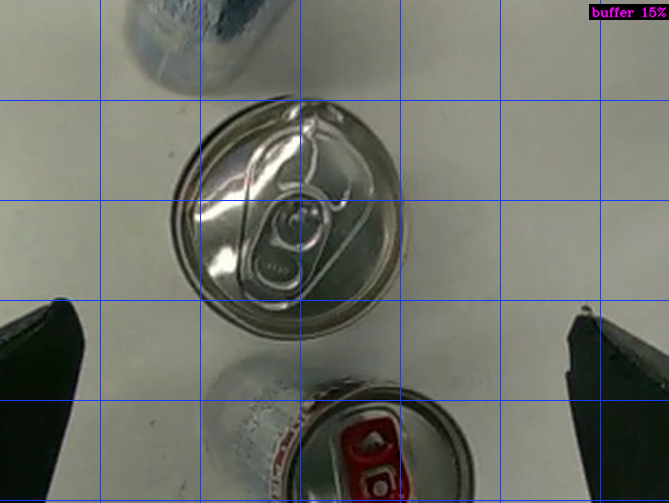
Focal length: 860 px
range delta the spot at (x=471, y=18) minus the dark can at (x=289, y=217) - 7.1 in.
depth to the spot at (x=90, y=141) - 12.9 in.
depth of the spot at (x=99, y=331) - 12.8 in.
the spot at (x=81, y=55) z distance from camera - 12.9 in.
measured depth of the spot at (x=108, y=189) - 12.9 in.
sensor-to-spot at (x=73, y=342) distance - 5.9 in.
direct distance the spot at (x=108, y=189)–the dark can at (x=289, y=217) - 6.1 in.
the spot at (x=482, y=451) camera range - 14.5 in.
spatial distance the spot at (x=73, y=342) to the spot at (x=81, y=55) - 8.1 in.
